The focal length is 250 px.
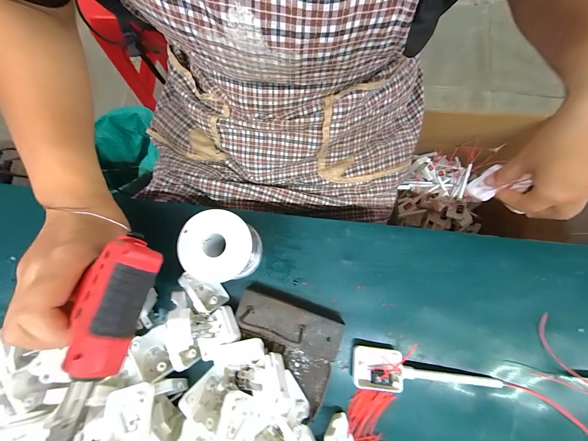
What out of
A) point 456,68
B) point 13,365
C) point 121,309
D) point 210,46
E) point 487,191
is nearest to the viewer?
point 121,309

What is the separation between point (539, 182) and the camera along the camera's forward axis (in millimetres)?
248

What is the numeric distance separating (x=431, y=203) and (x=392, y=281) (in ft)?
1.492

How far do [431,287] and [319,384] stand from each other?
162mm

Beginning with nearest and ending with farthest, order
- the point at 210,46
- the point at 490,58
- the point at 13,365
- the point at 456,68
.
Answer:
1. the point at 210,46
2. the point at 13,365
3. the point at 490,58
4. the point at 456,68

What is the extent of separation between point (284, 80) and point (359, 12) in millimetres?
85

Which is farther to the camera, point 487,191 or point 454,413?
point 487,191

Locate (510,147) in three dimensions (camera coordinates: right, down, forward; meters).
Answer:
(0.576, -0.194, 0.667)

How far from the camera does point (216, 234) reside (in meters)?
0.230

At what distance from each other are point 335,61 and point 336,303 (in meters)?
0.235

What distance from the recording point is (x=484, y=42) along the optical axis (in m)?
1.178

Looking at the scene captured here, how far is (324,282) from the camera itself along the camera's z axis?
0.283 meters

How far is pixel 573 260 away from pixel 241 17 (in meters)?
0.412

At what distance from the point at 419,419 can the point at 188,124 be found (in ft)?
1.528

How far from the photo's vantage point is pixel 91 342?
14.7 centimetres

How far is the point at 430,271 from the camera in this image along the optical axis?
0.286m

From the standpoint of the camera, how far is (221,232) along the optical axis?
23.0 cm

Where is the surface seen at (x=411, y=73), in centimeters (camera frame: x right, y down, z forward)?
(16.1, -20.1, 34.2)

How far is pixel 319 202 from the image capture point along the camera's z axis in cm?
37.7

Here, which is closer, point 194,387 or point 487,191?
point 194,387

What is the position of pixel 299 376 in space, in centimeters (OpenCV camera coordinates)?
(0.6, 16.1, 25.8)

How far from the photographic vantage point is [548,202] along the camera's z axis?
0.255m

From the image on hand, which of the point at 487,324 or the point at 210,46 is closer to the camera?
the point at 210,46
